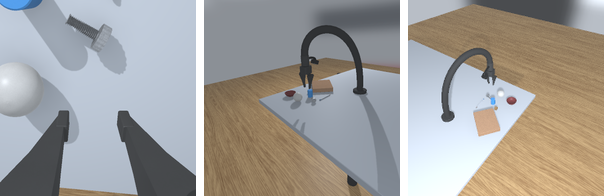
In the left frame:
Please tell me the depth of the ball at [15, 89] as seen from the camera.
About 18.8 centimeters.
distance the spot at [67, 3] and the spot at [73, 2]
0.6 centimeters
The spot at [135, 89]: more than 10 centimeters from the lens or not? Write 1 for yes and 0 for no.
1
